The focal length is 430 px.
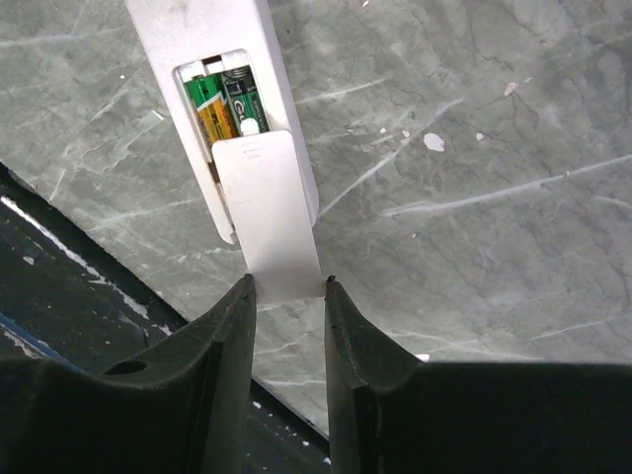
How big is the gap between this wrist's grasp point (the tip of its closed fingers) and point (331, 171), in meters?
0.04

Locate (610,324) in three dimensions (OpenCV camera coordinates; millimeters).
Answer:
(128, 38, 188)

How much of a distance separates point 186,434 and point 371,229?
12.2cm

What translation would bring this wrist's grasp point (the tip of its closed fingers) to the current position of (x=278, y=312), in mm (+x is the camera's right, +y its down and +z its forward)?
(-8, 16, 45)

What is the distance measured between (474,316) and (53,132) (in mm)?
186

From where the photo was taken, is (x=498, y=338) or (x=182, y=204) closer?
(x=182, y=204)

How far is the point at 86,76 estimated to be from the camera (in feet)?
0.48

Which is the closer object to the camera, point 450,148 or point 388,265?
point 450,148

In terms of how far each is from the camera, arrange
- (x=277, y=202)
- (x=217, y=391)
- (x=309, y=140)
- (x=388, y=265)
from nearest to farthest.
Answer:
1. (x=217, y=391)
2. (x=277, y=202)
3. (x=309, y=140)
4. (x=388, y=265)

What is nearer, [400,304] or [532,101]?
[532,101]

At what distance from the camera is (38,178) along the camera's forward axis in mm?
166

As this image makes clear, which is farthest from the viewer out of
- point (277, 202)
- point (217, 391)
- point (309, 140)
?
point (309, 140)

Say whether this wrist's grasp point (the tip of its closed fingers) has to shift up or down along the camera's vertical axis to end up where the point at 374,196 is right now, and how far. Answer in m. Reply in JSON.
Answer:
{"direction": "up", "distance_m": 0.033}

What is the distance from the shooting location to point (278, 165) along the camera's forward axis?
0.410 feet

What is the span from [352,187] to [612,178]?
0.305ft

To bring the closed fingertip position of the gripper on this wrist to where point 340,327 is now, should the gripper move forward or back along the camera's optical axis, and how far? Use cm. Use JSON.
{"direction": "back", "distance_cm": 5.1}

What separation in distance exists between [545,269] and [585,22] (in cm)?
9.1

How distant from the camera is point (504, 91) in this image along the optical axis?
0.461ft

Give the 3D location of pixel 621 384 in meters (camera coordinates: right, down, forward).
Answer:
(0.023, 0.011, 0.033)

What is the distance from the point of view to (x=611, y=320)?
0.614 feet

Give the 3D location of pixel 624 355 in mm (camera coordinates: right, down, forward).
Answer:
(141, 54, 197)

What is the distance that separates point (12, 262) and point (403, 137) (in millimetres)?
177

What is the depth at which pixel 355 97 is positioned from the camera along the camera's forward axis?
0.14 metres

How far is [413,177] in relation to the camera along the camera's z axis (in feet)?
0.52

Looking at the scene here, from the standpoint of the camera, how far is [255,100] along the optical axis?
0.413ft

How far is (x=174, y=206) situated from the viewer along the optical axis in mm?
169

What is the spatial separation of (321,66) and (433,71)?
36 millimetres
